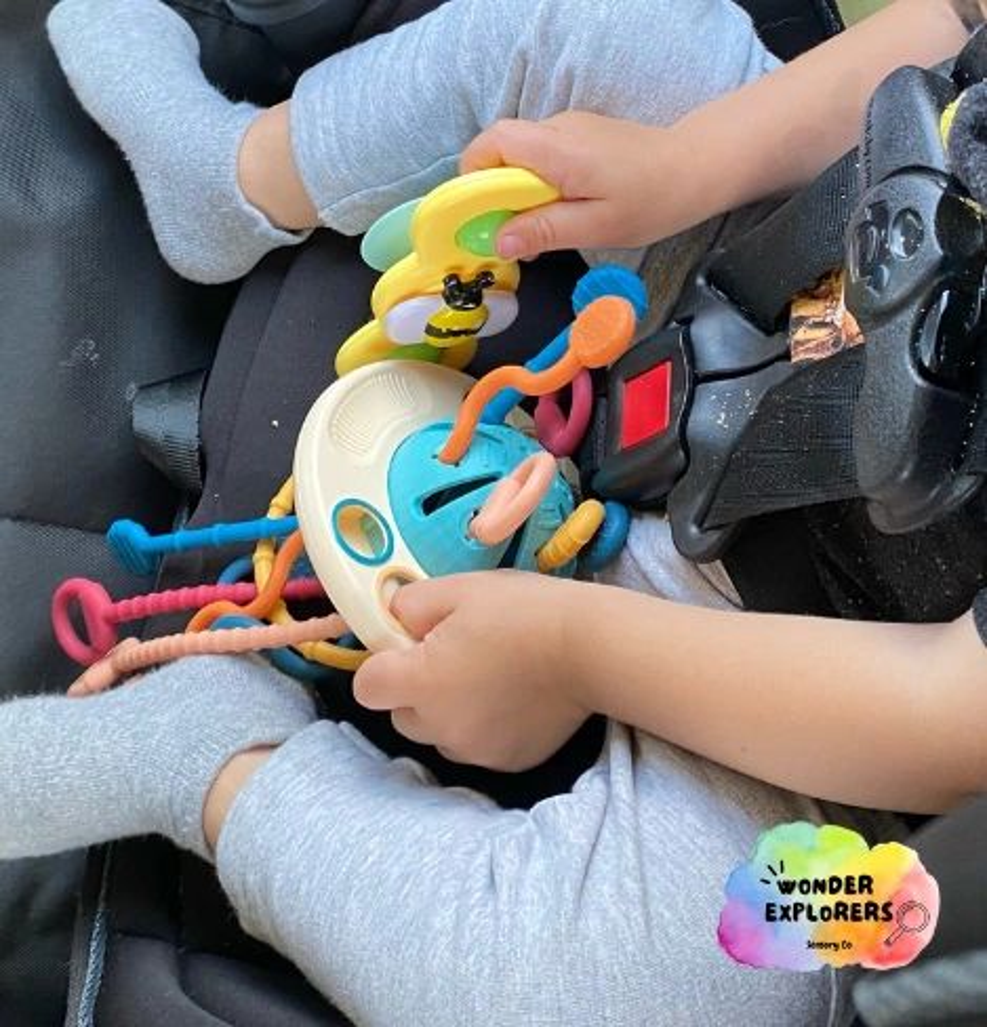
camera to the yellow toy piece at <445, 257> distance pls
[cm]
About 77.4 centimetres
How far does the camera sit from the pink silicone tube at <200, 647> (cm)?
About 79.8 centimetres
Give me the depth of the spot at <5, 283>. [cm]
About 86.3 centimetres
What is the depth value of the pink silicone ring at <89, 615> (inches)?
About 32.6 inches
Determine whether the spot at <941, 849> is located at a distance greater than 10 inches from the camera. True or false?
True
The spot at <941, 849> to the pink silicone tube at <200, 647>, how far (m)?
About 0.296 metres
